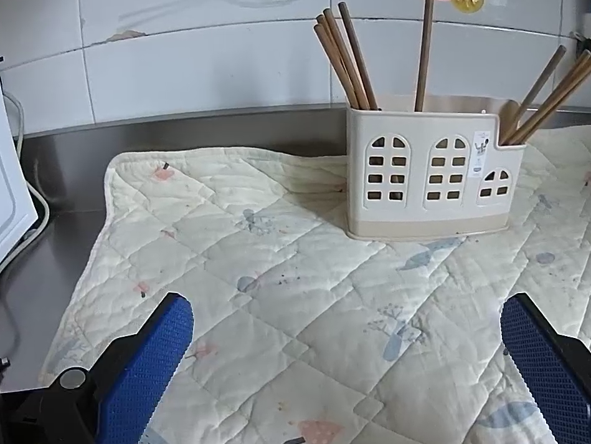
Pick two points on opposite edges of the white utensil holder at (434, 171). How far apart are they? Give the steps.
Physical size ≈ 15.4 cm
Opposite edges: (436, 96), (437, 237)
Size in the image = √((437 − 436)² + (237 − 96)²) = 141 px
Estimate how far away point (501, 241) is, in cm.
40.3
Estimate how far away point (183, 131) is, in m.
0.444
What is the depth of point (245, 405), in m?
0.228
